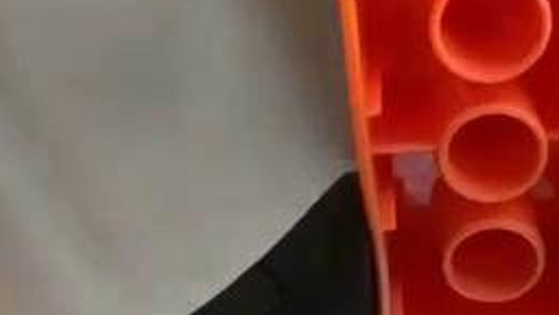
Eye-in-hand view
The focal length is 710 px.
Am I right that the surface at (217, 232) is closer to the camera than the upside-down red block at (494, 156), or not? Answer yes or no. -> No
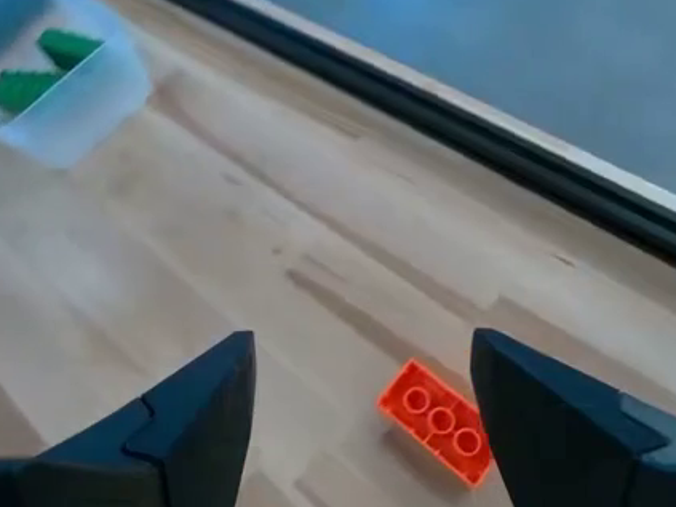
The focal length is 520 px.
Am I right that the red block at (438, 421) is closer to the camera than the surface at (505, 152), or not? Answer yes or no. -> Yes
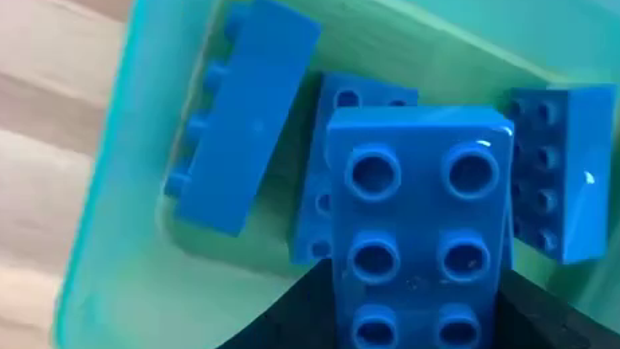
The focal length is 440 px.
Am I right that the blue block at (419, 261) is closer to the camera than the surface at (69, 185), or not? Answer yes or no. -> Yes
